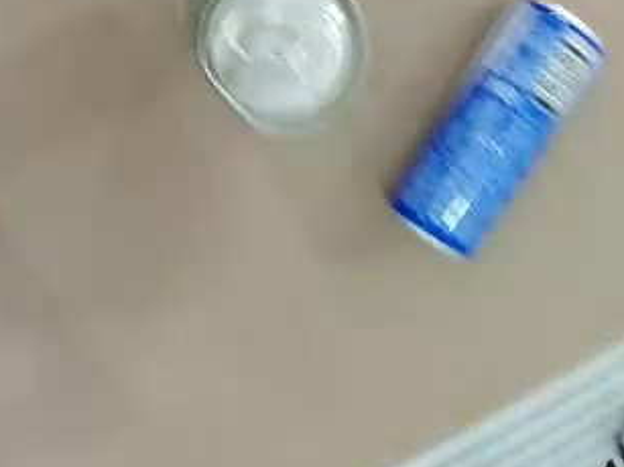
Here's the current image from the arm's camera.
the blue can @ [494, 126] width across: 2 in
